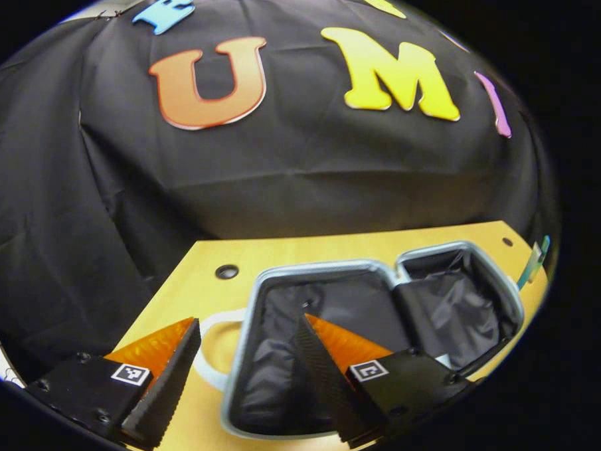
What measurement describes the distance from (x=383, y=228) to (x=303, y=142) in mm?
307

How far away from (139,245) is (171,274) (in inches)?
9.45

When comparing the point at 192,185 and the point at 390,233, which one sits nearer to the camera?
the point at 192,185

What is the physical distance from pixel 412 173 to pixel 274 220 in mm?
360

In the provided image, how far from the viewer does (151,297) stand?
1.590 feet

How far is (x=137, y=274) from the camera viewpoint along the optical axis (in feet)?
1.50

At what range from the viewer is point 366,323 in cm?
23.5

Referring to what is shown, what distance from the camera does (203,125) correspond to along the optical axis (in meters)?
0.38

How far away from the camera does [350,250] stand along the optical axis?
46.2cm

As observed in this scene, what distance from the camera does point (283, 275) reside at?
0.30 meters

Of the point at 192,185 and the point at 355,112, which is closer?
the point at 355,112

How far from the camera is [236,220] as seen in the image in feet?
1.60

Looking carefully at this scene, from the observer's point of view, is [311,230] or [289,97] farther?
[311,230]

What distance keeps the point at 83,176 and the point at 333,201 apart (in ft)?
2.16

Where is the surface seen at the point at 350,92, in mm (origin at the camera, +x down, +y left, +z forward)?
(-314, -126, 356)

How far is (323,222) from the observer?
50.0 cm

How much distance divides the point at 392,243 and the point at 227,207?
0.41 m

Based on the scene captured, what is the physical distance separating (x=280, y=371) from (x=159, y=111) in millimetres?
602

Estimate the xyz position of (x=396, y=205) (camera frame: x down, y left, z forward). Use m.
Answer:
(-0.055, -0.241, 0.482)

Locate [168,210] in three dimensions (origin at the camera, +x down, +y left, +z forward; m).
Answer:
(-0.048, 0.337, 0.463)

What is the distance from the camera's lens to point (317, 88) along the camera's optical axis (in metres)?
0.35
